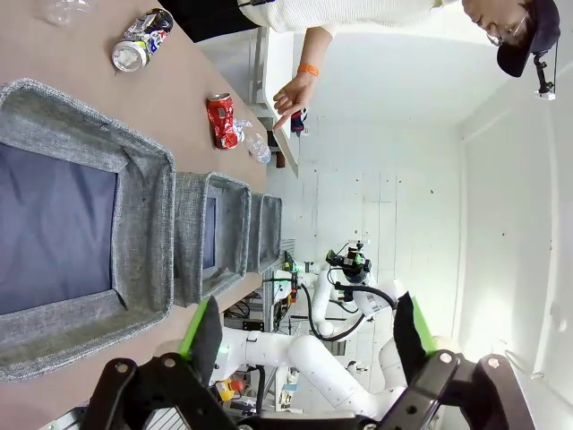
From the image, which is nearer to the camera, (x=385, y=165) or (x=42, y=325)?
(x=42, y=325)

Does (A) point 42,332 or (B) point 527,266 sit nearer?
(A) point 42,332

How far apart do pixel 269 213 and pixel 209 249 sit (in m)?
0.439

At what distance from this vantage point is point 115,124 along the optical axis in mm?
276

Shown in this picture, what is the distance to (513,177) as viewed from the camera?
215.6 centimetres

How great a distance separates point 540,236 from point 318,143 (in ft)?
8.017

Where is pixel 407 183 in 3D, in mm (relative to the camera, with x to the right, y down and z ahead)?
(1283, -393, 3343)

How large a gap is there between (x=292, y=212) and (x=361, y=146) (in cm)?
104.9

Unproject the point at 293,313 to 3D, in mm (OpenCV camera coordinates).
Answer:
(32, 742, 2483)

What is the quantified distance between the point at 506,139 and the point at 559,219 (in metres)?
0.945

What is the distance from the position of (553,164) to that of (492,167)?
0.937 meters

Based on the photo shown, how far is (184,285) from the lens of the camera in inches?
19.21

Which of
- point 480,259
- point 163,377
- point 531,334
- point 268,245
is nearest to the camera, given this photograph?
point 163,377

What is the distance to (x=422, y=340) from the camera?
0.103 metres

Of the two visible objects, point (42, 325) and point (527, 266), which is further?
point (527, 266)

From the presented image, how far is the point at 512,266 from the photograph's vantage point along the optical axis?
2165mm

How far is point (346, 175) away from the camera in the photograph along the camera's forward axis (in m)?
3.453

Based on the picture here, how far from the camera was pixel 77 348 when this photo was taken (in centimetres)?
23.7

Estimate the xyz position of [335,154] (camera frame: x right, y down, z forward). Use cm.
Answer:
(50.4, -71.1, 348.1)

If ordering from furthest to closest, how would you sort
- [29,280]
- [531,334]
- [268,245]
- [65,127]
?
[531,334] → [268,245] → [65,127] → [29,280]

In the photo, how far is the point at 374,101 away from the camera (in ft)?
9.679

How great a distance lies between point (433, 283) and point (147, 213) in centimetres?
342.5

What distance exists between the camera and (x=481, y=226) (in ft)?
9.186
